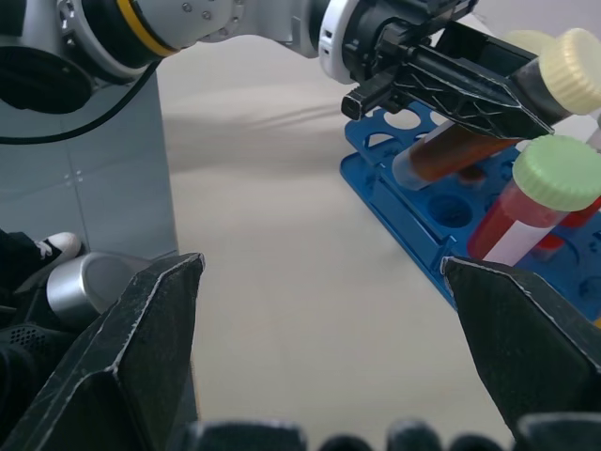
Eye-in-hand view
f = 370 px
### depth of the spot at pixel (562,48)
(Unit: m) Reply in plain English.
The spot at pixel (562,48) lies at roughly 0.142 meters from the camera.

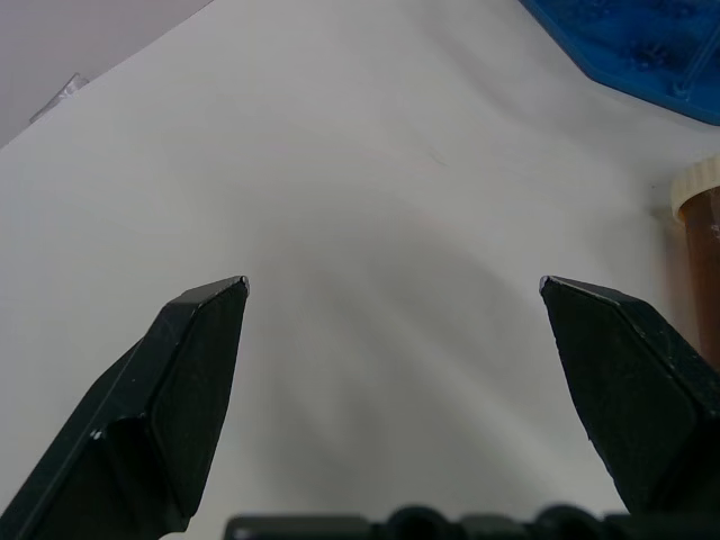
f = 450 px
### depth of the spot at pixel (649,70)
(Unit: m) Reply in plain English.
The spot at pixel (649,70) lies at roughly 0.185 meters from the camera.

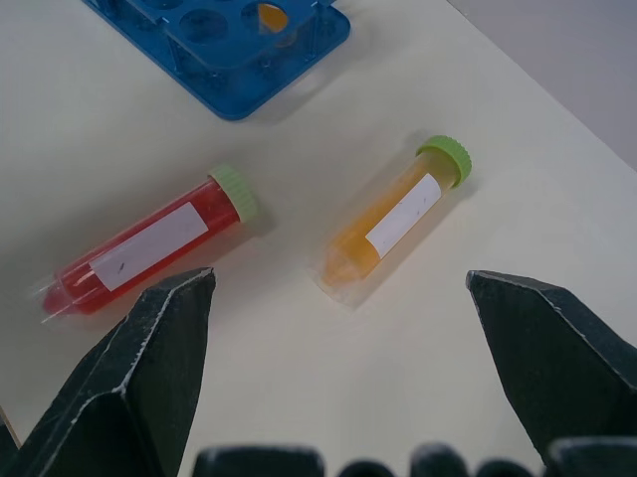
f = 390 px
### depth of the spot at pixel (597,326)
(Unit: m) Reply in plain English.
The spot at pixel (597,326) lies at roughly 0.066 meters from the camera.

